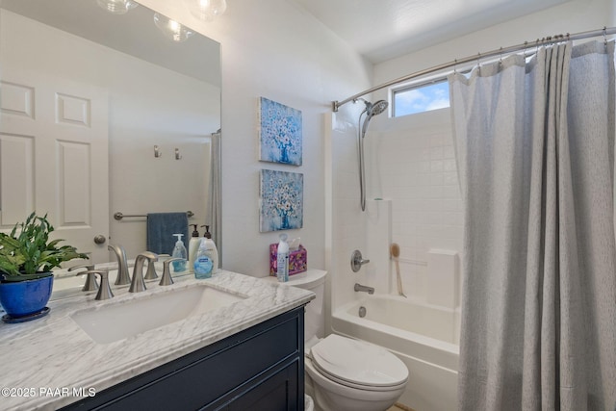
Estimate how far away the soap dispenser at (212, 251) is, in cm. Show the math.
Opposite edges: (204, 225), (217, 269)
Actual size ≈ 21.6 cm
Size in the image = √((217 − 204)² + (269 − 225)²) = 46 px
Focal length ≈ 290 px
Depth = focal length × actual size / size in the image = 290 × 21.6 / 46 = 136.2 cm
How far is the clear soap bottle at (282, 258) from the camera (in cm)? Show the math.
Opposite edges: (283, 233), (282, 282)
Actual size ≈ 27.7 cm
Size in the image = √((283 − 282)² + (282 − 233)²) = 49 px
Depth = focal length × actual size / size in the image = 290 × 27.7 / 49 = 163.9 cm
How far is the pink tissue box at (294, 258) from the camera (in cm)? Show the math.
Opposite edges: (269, 259), (307, 259)
Actual size ≈ 23.3 cm
Size in the image = 307 − 269 = 38 px
Depth = focal length × actual size / size in the image = 290 × 23.3 / 38 = 177.8 cm
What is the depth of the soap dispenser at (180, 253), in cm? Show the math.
Opposite edges: (179, 233), (179, 273)
Actual size ≈ 18.7 cm
Size in the image = 273 − 233 = 40 px
Depth = focal length × actual size / size in the image = 290 × 18.7 / 40 = 135.6 cm
